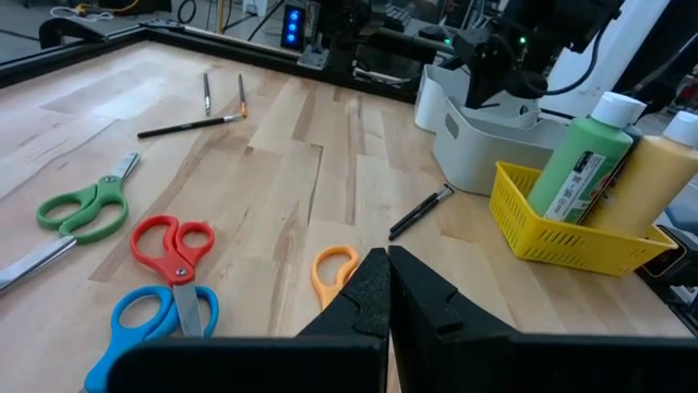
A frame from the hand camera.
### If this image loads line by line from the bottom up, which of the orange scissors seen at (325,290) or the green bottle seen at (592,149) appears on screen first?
The orange scissors

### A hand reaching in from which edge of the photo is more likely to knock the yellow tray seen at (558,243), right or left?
Right

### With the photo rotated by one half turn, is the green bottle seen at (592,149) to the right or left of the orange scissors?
Left

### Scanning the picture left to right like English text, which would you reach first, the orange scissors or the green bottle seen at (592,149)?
The orange scissors

